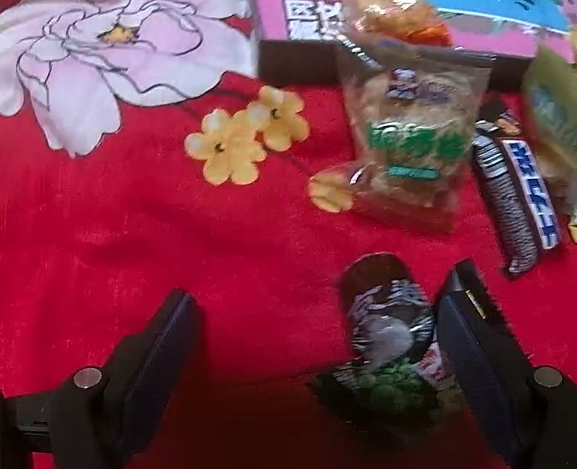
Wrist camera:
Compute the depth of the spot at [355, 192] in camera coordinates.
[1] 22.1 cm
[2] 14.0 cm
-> 2
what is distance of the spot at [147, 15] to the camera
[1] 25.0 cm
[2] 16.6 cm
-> 2
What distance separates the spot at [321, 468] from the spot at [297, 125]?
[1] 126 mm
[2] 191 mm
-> 1
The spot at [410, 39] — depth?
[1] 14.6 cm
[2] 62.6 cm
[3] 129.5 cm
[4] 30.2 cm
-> 1
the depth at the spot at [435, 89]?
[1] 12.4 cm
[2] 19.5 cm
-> 1
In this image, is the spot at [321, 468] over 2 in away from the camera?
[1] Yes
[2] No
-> 1
